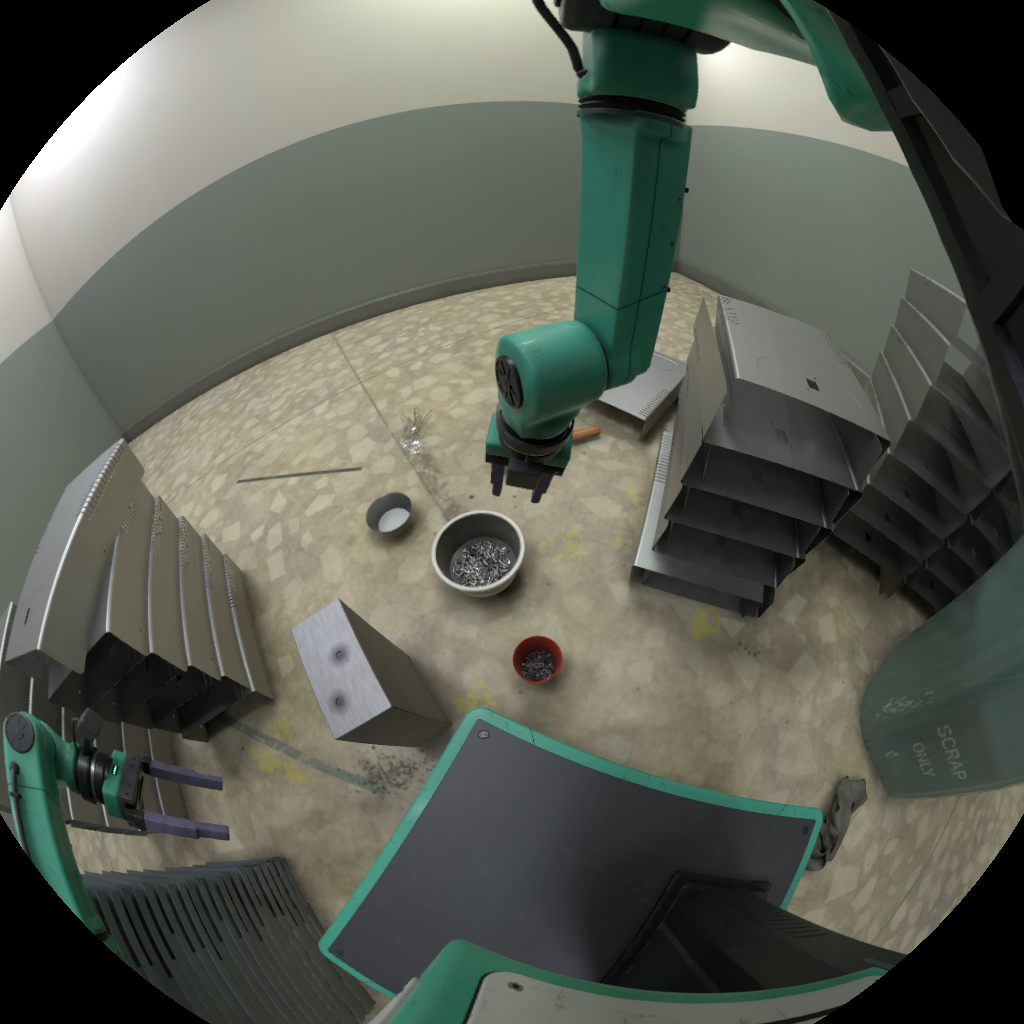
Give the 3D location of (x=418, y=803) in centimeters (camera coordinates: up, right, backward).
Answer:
(-28.6, -9.2, -26.1)

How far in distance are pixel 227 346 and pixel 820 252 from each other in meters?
3.072

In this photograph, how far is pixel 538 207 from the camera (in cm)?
143.1

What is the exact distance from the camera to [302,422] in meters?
1.090

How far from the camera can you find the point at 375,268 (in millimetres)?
1459

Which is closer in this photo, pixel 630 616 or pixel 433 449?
pixel 630 616

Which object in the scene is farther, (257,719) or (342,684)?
(257,719)

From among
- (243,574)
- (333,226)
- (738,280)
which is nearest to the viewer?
(243,574)

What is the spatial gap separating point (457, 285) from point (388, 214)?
56.4 centimetres

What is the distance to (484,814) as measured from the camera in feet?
0.829

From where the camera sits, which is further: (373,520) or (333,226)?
(333,226)

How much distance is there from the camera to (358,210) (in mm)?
1186

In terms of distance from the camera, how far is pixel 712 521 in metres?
0.518

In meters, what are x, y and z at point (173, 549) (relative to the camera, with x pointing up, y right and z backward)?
(-0.071, -0.645, -0.463)

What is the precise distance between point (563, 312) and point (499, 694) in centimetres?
150.8

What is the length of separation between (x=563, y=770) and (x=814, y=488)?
0.552 meters

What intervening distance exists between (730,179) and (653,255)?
2.195m

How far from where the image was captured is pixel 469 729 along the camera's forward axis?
12.19 inches

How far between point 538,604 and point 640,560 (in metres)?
0.199

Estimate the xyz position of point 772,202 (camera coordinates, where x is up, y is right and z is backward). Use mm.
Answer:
(1548, 1303, -957)

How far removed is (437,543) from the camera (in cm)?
65.6

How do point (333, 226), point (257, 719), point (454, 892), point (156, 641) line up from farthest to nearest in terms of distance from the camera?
1. point (333, 226)
2. point (257, 719)
3. point (156, 641)
4. point (454, 892)

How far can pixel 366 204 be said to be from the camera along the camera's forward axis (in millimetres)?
1176
